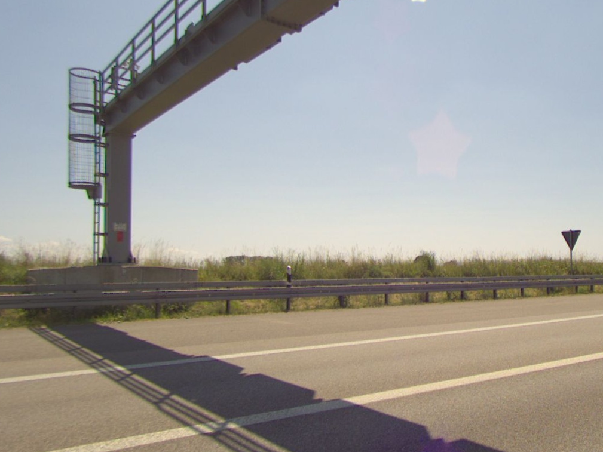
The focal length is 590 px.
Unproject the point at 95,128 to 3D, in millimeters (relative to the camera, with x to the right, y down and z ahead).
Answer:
(-5787, -2651, 18304)

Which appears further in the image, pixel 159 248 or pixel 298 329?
pixel 159 248

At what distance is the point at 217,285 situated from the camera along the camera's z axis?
679 inches

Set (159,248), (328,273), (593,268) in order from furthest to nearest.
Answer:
(593,268)
(328,273)
(159,248)

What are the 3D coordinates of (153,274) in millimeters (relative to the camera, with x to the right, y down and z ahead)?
(-4258, 1412, 18317)

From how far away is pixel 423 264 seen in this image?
2617 cm

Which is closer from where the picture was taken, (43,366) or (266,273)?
(43,366)

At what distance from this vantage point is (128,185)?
18662mm

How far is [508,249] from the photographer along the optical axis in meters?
31.2

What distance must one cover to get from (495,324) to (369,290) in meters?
6.75

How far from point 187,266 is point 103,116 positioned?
5.51 metres

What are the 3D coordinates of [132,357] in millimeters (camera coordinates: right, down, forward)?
(-2570, 1974, 9635)

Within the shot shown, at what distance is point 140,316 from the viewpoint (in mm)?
16071

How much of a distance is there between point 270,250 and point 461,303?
811 cm

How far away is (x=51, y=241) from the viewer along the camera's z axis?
1965 centimetres

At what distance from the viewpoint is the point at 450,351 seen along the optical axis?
9480 mm

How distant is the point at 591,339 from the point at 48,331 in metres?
11.2

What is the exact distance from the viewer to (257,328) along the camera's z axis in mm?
13233

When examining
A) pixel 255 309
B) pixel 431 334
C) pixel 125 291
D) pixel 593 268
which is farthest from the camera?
pixel 593 268

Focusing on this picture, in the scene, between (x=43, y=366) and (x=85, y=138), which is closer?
(x=43, y=366)

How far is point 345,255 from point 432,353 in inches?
587

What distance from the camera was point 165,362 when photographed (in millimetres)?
8999

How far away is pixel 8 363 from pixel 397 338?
20.8 ft
